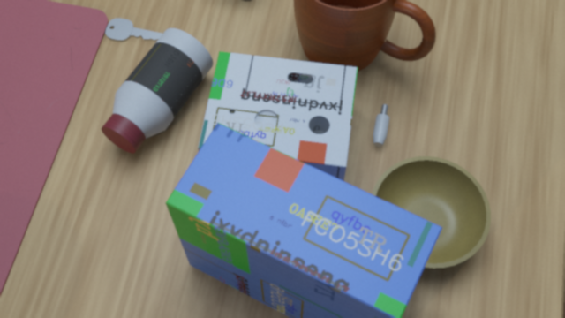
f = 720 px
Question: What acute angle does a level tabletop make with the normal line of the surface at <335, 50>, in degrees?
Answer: 5

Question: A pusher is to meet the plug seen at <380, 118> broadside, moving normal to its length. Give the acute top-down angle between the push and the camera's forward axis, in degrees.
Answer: 78

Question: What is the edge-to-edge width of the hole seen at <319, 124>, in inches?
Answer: 0.6

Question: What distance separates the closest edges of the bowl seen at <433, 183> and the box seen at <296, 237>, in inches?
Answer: 0.2

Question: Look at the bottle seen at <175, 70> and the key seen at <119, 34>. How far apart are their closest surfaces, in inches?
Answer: 0.7

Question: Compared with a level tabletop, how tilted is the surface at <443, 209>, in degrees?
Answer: 1

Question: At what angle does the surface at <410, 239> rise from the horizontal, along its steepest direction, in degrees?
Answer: 0

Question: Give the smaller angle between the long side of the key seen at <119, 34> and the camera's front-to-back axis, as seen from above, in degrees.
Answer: 75

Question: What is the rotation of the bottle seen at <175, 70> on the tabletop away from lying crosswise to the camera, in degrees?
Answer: 60

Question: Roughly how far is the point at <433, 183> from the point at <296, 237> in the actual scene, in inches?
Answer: 6.5

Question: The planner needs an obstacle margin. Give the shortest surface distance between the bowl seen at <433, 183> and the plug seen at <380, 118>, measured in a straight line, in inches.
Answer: 1.2

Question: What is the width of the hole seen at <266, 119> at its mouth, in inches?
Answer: 0.6

